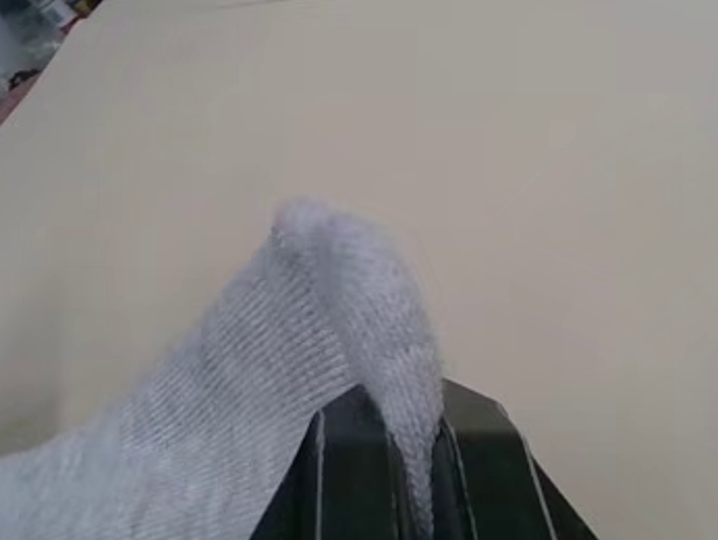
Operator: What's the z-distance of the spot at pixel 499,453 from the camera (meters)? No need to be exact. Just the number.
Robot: 0.07
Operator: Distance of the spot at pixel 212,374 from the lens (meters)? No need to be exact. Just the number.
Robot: 0.12
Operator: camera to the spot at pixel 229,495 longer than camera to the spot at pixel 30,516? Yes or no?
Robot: No
